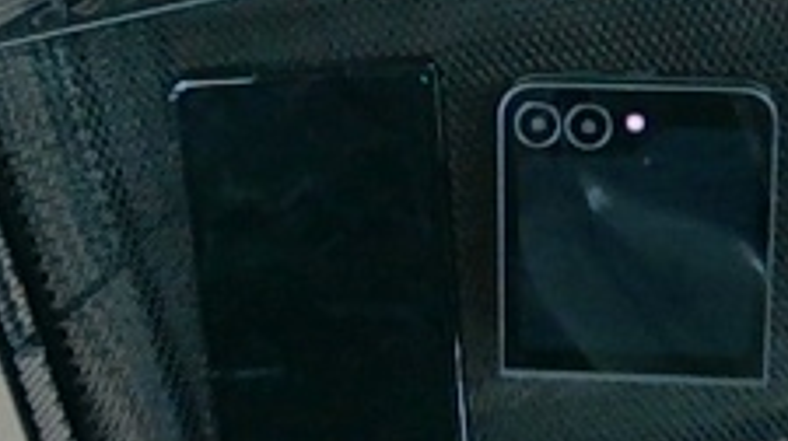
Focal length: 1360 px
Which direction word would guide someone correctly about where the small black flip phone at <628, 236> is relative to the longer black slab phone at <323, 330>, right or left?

Right

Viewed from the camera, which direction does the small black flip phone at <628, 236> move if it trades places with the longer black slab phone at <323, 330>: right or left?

Left

